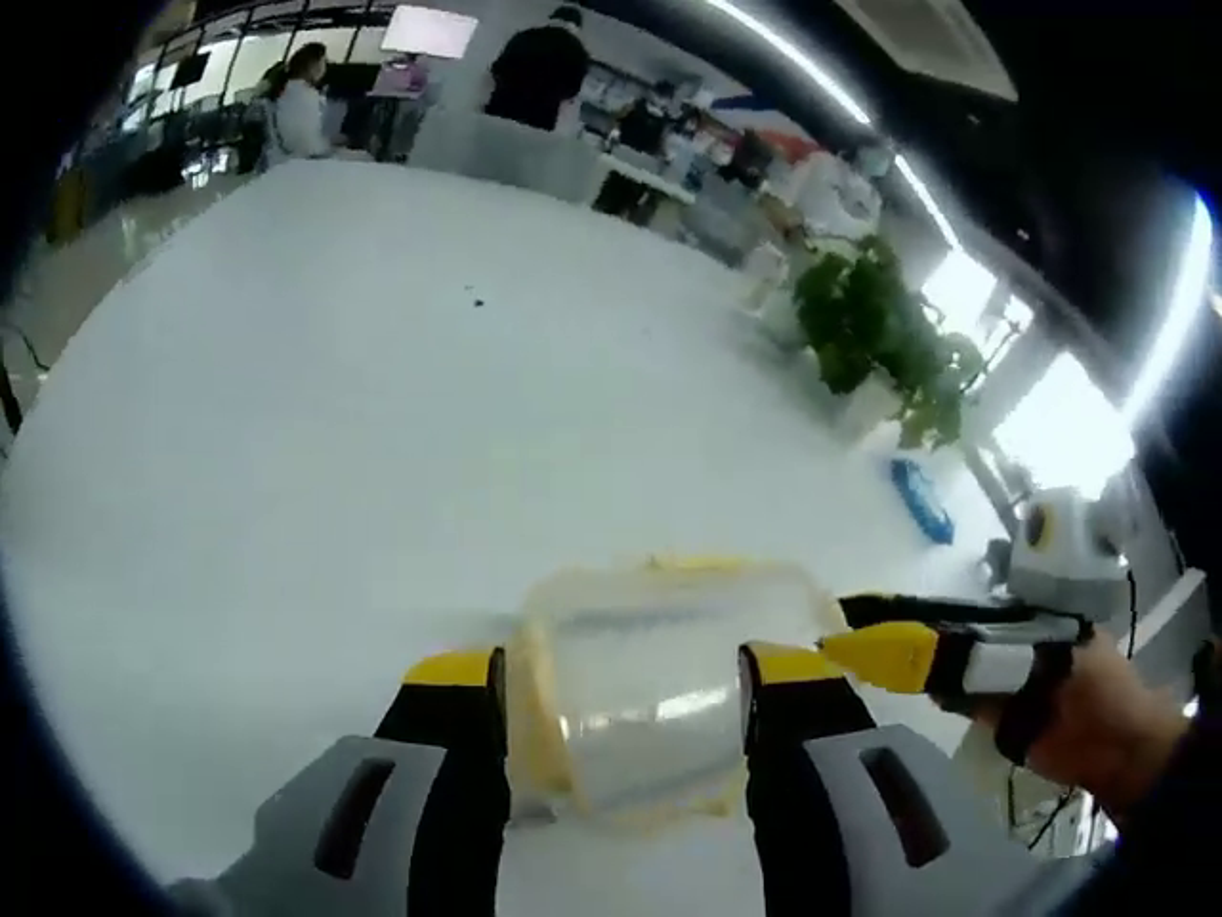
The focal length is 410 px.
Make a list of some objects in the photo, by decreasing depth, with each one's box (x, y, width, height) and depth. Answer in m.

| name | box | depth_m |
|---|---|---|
| blue plastic packet | [890, 458, 65, 86] | 0.555 |
| green potted plant | [794, 237, 189, 212] | 0.502 |

